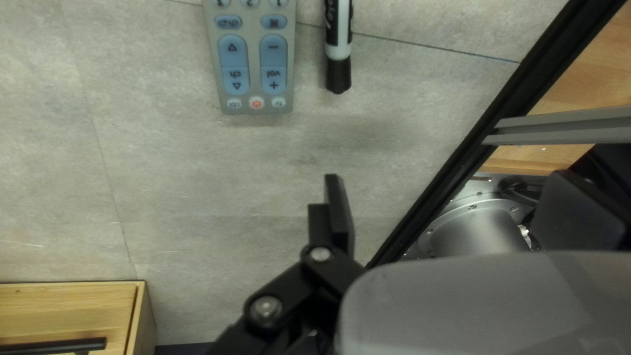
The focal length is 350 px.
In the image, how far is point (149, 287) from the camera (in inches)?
17.83

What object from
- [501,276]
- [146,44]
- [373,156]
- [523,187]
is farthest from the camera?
[523,187]

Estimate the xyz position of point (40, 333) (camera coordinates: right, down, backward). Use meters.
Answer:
(-0.290, 0.163, -0.375)

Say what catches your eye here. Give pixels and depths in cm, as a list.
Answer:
- remote [253, 59]: 20.2 cm
- marker [338, 46]: 20.9 cm

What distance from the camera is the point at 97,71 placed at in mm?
219

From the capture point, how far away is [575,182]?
0.133 m

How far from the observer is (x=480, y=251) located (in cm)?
36.3

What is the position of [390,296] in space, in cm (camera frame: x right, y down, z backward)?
(1.6, 2.5, -7.4)

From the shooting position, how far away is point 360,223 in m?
0.396

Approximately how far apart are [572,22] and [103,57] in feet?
0.920

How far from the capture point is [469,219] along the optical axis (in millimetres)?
388

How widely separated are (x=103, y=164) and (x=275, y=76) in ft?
0.546

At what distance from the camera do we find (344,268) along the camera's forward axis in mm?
100

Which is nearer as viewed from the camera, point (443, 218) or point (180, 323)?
point (443, 218)

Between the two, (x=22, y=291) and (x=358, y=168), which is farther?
(x=22, y=291)

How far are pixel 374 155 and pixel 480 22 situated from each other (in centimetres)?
12.9

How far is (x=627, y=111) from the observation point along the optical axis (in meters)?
0.196

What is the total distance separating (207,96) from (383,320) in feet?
0.696
